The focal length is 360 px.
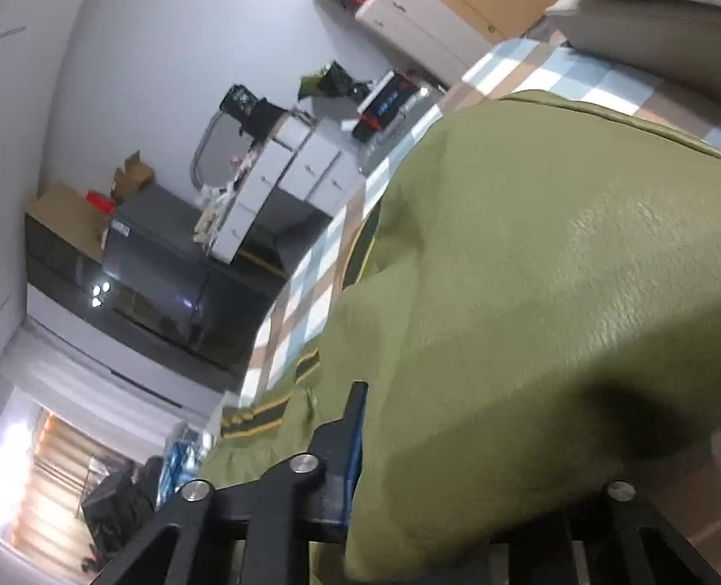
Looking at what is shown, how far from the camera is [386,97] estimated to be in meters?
1.219

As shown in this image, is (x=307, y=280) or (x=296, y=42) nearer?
(x=307, y=280)

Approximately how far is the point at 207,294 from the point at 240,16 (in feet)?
5.189

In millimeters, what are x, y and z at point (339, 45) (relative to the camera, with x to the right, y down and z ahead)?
(-152, -1288, 1604)

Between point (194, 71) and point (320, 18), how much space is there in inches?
30.30

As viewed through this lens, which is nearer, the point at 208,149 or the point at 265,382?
the point at 265,382

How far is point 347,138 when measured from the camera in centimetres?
165.7

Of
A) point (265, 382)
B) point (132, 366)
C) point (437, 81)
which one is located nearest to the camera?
point (265, 382)

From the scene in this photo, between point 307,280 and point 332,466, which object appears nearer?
point 332,466

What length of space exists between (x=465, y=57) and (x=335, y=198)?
874 mm

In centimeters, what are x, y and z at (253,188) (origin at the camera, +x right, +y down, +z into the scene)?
(-52.0, -49.3, 165.9)

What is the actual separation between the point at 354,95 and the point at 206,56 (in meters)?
0.914

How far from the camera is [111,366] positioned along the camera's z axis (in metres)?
2.474

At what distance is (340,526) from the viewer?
6.5 centimetres

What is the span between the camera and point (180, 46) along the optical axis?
5.095 feet

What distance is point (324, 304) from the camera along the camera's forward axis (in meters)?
0.492

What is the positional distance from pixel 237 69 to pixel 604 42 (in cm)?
201.8

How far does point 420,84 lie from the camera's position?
3.946 ft

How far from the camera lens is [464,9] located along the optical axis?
1.410 meters

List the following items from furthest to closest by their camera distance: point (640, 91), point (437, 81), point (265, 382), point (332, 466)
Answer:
point (437, 81), point (265, 382), point (640, 91), point (332, 466)

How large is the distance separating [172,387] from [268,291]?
1350 millimetres

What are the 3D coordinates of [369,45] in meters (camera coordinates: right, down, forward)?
(0.005, -1.290, 1.599)

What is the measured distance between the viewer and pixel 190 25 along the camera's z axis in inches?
58.28
